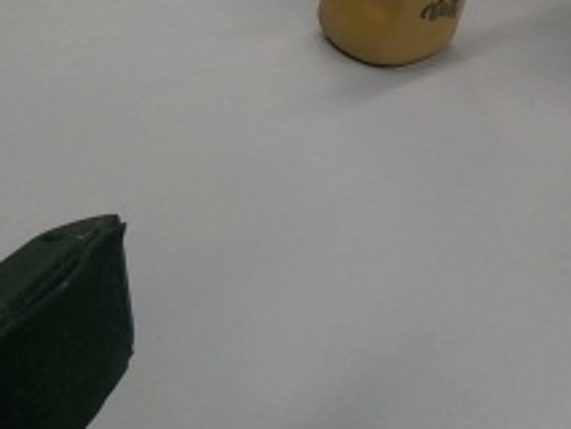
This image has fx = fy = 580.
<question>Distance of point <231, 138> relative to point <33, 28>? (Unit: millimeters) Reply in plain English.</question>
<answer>Measured point to point, point <33, 28> and point <231, 138> are 144 millimetres apart.</answer>
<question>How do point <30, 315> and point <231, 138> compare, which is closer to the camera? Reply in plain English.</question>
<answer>In this photo, of point <30, 315> and point <231, 138>, the one closer to the camera is point <30, 315>.</answer>
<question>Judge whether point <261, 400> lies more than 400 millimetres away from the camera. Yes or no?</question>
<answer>No</answer>
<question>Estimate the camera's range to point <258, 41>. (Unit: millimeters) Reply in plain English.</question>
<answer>The z-distance from the camera to point <258, 41> is 335 millimetres.</answer>
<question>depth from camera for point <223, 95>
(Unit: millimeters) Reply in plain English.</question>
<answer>From the viewpoint of this photo, point <223, 95> is 290 millimetres away.</answer>
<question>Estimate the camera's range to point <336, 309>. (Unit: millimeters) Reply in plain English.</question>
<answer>The distance between the camera and point <336, 309> comes out to 196 millimetres.</answer>
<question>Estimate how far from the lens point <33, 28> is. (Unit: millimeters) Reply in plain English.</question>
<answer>The distance between the lens and point <33, 28> is 326 millimetres.</answer>
